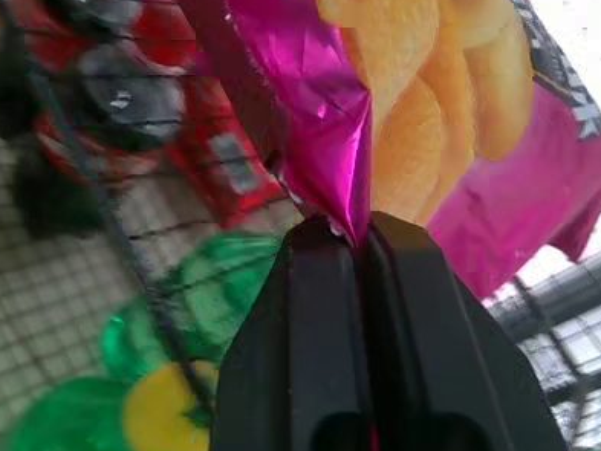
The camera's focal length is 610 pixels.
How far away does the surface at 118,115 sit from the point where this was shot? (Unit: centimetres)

29.9

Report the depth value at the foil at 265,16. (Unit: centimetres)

10.0

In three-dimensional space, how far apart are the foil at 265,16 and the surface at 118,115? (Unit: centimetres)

21.7

